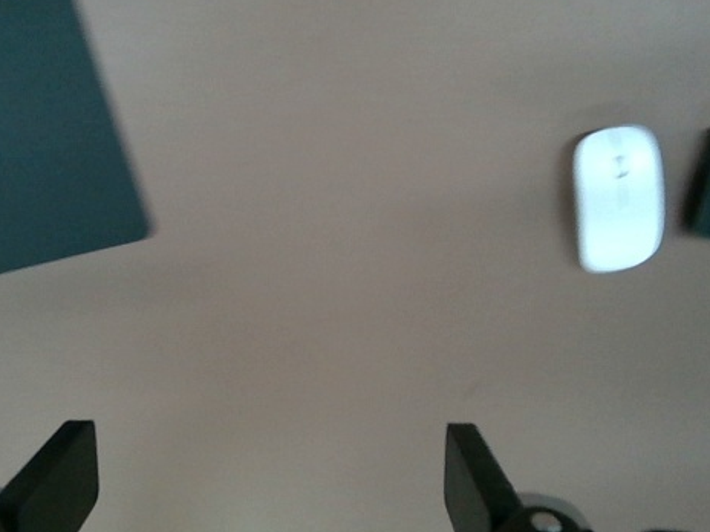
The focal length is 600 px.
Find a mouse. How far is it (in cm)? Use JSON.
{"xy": [617, 175], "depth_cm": 42.7}
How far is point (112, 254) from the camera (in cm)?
49.3
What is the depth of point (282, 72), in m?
0.44
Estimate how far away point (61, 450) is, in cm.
13.1
